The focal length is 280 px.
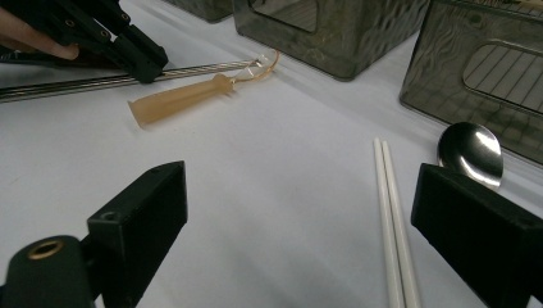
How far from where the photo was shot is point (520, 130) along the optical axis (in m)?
0.164

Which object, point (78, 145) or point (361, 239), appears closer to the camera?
point (361, 239)

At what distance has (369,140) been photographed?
0.189 metres

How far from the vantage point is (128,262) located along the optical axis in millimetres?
61

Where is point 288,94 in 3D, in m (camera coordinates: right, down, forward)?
(0.014, -0.048, 0.227)

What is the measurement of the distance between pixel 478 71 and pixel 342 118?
0.276 ft

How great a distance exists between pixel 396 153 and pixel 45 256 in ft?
0.587

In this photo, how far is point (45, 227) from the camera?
0.523ft

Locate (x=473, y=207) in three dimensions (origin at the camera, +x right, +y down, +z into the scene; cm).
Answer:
(5.3, 1.4, 7.2)

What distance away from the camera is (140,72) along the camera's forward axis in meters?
0.237

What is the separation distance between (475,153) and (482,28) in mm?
68

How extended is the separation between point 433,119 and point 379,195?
0.081 metres

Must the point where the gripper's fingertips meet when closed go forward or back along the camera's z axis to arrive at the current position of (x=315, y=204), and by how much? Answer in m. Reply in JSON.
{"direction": "forward", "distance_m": 0.046}

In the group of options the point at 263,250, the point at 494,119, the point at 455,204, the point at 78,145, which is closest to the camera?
the point at 455,204

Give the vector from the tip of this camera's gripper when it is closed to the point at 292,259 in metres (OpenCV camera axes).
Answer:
(0.002, 0.046, 0.027)

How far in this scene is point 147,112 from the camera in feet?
0.672

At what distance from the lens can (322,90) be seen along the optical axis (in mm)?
228

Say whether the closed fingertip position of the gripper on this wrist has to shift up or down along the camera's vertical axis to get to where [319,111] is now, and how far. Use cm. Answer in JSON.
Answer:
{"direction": "up", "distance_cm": 3.9}

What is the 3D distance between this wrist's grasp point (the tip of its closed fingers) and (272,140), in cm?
8.4

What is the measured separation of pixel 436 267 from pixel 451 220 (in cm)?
6.9

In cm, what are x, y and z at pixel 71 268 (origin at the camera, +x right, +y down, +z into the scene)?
(-3.6, 2.1, 5.0)

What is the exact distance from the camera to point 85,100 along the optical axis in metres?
0.239

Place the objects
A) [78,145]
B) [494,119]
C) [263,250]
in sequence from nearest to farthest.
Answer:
[263,250], [494,119], [78,145]

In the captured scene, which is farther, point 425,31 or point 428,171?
point 425,31

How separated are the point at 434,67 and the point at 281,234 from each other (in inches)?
5.66

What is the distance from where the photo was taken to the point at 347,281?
5.14 inches
